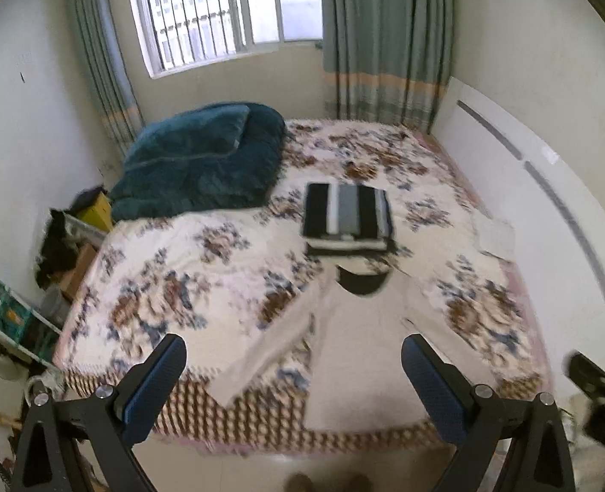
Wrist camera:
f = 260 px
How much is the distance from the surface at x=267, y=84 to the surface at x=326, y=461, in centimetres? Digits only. 224.8
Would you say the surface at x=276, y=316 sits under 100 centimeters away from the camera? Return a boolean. True
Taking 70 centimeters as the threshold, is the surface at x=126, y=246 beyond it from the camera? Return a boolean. True
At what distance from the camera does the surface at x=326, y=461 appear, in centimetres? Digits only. 90.5
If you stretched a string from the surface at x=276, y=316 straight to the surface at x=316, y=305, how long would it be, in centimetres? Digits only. 12.1
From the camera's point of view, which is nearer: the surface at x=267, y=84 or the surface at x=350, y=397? surface at x=350, y=397
